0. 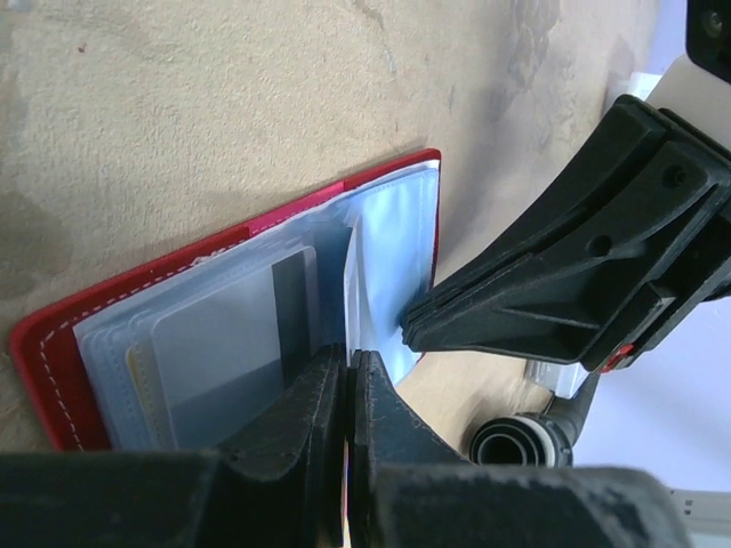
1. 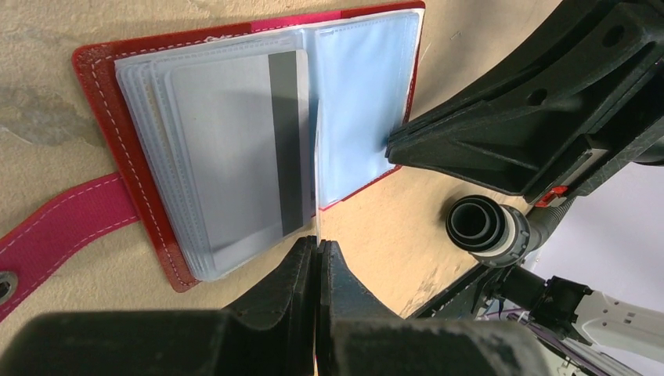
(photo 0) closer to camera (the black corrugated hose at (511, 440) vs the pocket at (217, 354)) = pocket
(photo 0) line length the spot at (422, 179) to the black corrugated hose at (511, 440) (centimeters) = 21.4
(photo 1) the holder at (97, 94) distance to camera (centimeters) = 10.0
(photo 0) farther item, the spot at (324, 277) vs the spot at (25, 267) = spot at (324, 277)
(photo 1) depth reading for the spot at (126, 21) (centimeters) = 10.1
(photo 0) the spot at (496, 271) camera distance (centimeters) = 19.5
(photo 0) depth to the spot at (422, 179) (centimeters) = 19.4
